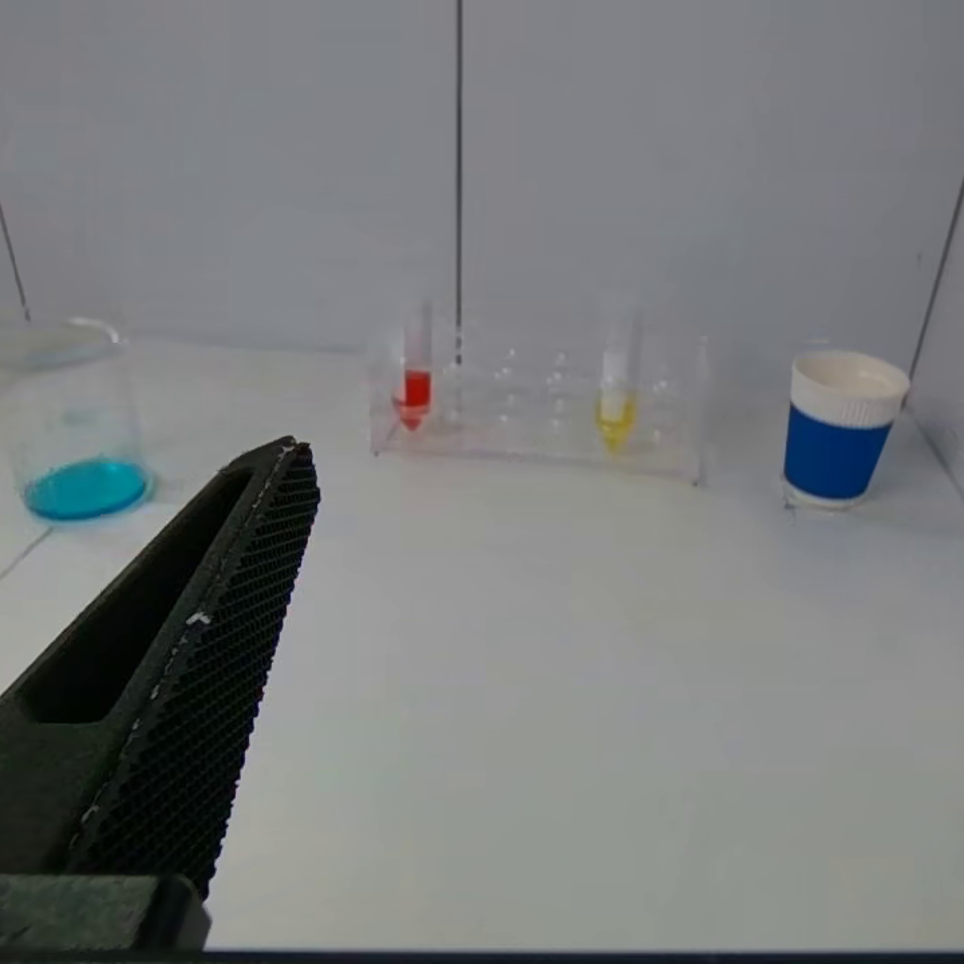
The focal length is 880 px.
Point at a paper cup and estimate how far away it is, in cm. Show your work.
Pixel: (848, 386)
Edges: (838, 508), (852, 353)
Apparent size = √((852 - 838)² + (508 - 353)²) = 156 px
True size ≈ 10.9 cm
Depth = focal length · true size / apparent size = 880 · 10.9 / 156 = 61.5 cm
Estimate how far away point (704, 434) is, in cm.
69.3
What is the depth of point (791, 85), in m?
0.648
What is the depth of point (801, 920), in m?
0.338
